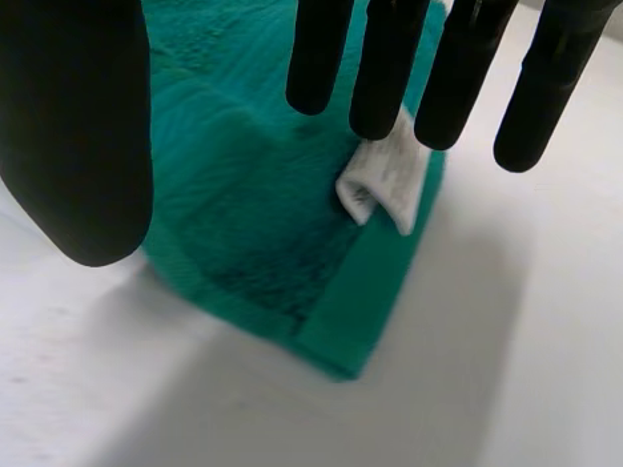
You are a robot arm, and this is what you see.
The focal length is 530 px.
> Is point (526, 9) less than 40 cm out from the lens?
(a) No (b) Yes
(a) No
> Let me know the depth of point (617, 24).
(a) 29.7 cm (b) 51.4 cm
(b) 51.4 cm
> What depth does the camera see point (509, 72) at?
(a) 40.5 cm (b) 77.3 cm (c) 281.2 cm (d) 147.4 cm
(a) 40.5 cm
> How far into the scene is point (506, 181), counting from the camera?
(a) 50.1 cm (b) 30.8 cm
(b) 30.8 cm
> Say the depth of point (493, 176).
(a) 75.4 cm (b) 30.8 cm (c) 48.1 cm (d) 117.9 cm
(b) 30.8 cm
> how far is it point (509, 72) to point (526, 9)
(a) 4.9 cm (b) 10.9 cm (c) 7.3 cm (d) 16.3 cm
(d) 16.3 cm
> Roughly how far is point (506, 181) from point (617, 24) in the actual scene?
(a) 33.2 cm (b) 63.1 cm
(a) 33.2 cm
